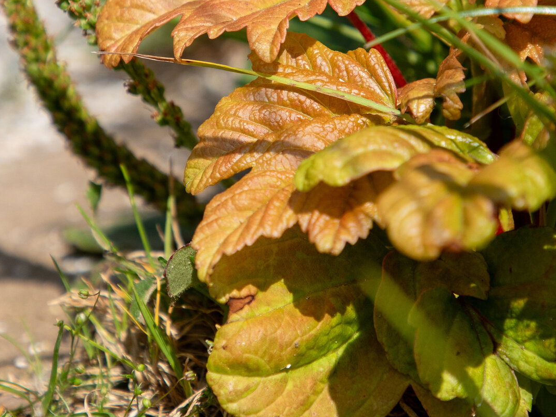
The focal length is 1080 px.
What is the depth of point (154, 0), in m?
0.283
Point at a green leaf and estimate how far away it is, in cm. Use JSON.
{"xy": [302, 343], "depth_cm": 25.9}
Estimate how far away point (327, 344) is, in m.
0.264
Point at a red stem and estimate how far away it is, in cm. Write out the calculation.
Location: (379, 49)
Edge pixels: (350, 13), (404, 84)
Apparent size = sqrt((404 - 350)^2 + (84 - 13)^2) = 89 px
Real size ≈ 2.5 cm
Distance from the camera = focal length * real size / apparent size = 1080 * 2.5 / 89 = 30.3 cm
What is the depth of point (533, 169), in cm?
21.3
